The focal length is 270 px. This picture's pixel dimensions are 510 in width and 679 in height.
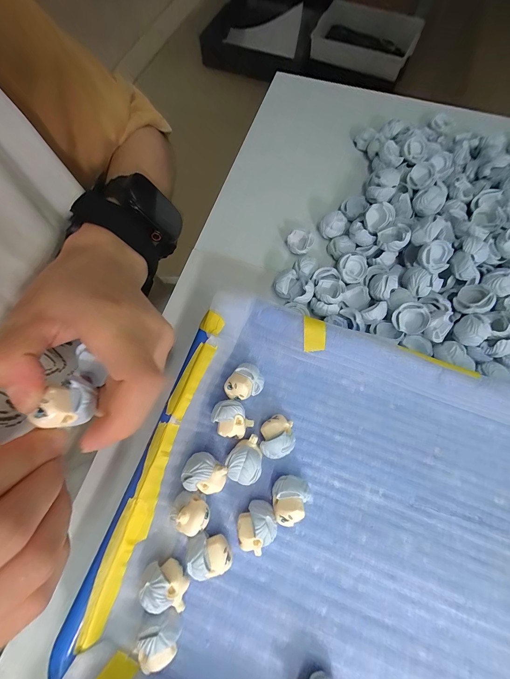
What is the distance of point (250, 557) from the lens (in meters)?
0.177

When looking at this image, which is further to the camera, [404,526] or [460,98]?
[460,98]

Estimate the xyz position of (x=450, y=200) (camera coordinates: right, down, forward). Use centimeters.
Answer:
(17.6, -12.5, 24.6)

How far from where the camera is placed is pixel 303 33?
3.514 feet

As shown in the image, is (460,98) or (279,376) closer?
(279,376)

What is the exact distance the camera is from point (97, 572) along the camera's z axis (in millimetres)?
154

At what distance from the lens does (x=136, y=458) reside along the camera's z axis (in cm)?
20.1

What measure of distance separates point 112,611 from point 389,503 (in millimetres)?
182

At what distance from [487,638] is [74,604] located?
0.239 metres

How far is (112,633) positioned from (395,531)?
0.597ft

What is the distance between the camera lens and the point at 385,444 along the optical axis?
19.7cm

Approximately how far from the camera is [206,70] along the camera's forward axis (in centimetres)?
154.3

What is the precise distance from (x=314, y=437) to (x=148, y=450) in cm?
11.5

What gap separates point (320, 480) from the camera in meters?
0.190

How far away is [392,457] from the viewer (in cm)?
19.4

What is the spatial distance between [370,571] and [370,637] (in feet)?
0.107

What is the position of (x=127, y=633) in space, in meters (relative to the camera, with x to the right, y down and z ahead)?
(-0.076, 0.176, 0.164)

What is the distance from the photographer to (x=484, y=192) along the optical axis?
241 mm

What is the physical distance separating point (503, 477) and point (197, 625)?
224mm

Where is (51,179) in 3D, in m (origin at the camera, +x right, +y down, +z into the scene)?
(-0.145, -0.114, 0.194)
